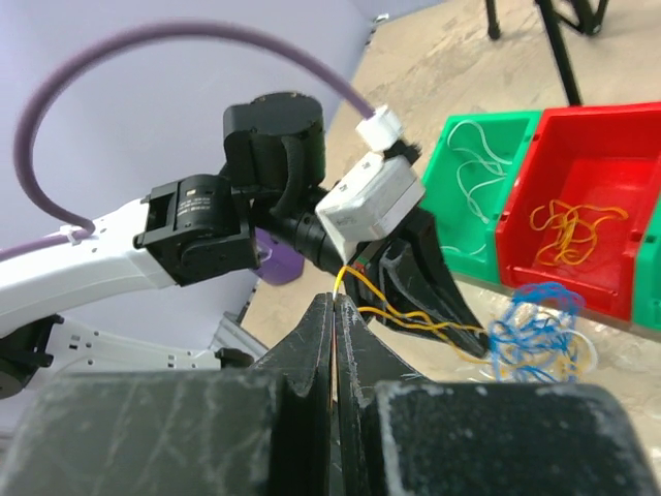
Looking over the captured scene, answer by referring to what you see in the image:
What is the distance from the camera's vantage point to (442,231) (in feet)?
1.713

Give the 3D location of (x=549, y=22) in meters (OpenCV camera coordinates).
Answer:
(0.202, -0.222, 0.384)

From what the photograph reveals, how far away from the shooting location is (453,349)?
18.39 inches

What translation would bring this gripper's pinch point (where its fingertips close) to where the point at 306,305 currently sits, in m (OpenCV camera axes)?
(-0.053, 0.068, 0.537)

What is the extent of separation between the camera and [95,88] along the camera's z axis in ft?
2.135

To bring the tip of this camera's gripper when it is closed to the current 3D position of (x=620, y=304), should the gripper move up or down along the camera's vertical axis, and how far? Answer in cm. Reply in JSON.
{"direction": "down", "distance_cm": 2.3}

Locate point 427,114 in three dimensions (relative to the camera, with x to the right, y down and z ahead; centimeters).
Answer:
(14.2, -22.5, 65.2)

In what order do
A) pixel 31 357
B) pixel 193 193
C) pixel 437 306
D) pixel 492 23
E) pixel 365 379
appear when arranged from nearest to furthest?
pixel 365 379 → pixel 437 306 → pixel 193 193 → pixel 31 357 → pixel 492 23

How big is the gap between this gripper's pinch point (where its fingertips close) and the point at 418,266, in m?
0.143

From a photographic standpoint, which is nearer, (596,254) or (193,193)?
(193,193)

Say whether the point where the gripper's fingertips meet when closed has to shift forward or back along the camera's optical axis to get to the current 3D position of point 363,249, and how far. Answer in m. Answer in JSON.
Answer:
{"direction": "forward", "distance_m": 0.105}

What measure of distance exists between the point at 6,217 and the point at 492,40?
2.576ft

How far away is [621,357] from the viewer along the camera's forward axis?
1.160 feet

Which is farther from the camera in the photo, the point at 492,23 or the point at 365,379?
the point at 492,23

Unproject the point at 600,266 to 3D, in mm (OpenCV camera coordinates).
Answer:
(253, 11, 388)

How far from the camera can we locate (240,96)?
0.794 m

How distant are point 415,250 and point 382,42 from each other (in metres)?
0.707

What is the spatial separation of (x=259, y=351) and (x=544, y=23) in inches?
24.56

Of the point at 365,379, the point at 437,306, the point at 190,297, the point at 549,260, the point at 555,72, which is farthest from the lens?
the point at 190,297

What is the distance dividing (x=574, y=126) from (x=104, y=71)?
2.256 feet

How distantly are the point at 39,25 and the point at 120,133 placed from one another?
6.95 inches

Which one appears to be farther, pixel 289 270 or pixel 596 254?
pixel 289 270

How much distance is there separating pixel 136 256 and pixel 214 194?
2.86 inches

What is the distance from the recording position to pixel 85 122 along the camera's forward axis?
2.139 feet

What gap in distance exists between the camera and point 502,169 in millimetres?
507

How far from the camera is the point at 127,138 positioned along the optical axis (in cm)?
69.2

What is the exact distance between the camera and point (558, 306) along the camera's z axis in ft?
1.281
